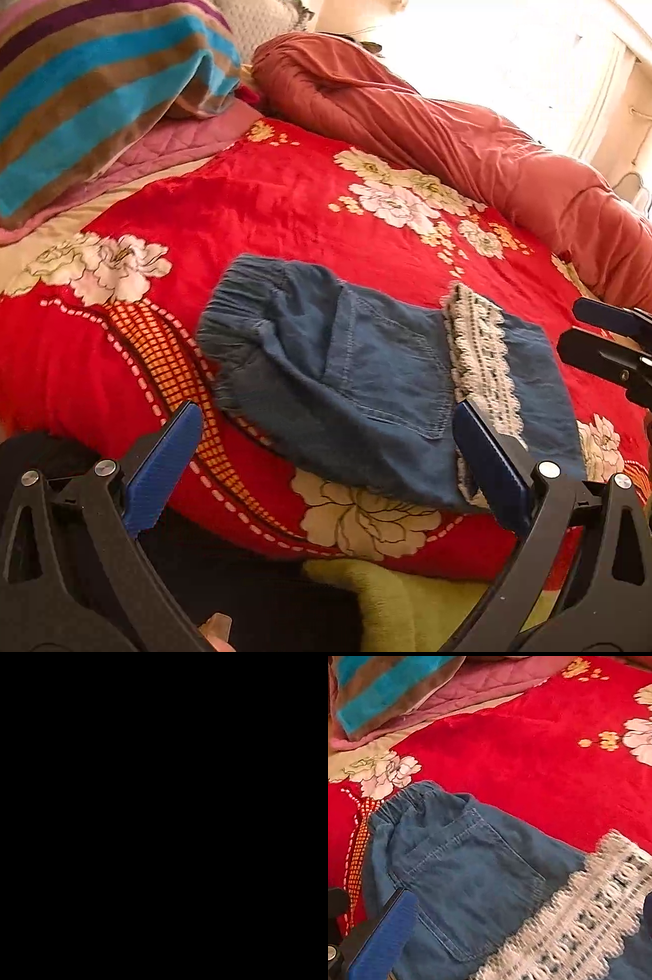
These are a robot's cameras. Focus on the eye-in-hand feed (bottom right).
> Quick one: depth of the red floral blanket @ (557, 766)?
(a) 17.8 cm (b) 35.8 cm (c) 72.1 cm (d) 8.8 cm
(b) 35.8 cm
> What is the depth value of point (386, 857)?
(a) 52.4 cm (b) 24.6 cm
(b) 24.6 cm
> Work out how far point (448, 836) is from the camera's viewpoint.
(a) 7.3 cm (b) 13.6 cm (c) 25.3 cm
(c) 25.3 cm
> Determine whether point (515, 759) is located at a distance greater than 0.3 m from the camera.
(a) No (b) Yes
(b) Yes
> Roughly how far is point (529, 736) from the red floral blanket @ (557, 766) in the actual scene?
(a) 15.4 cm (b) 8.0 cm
(b) 8.0 cm
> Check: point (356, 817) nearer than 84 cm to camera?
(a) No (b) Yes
(b) Yes
